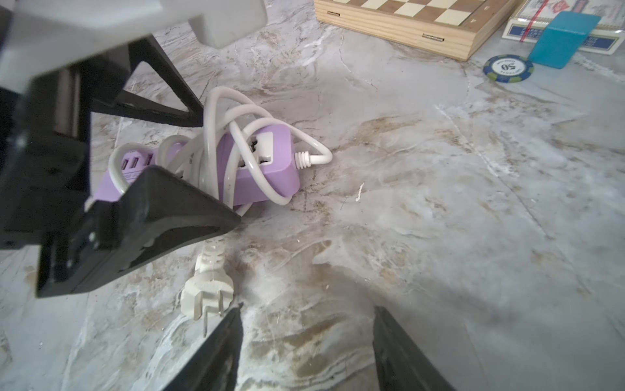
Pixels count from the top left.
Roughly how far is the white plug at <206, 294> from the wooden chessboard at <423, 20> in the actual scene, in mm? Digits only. 333
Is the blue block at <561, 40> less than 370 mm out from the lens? Yes.
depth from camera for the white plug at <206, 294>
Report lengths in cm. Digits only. 16.0
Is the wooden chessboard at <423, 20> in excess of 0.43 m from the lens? No.
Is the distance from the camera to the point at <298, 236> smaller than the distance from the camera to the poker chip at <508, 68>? Yes.
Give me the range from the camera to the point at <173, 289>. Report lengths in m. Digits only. 0.181
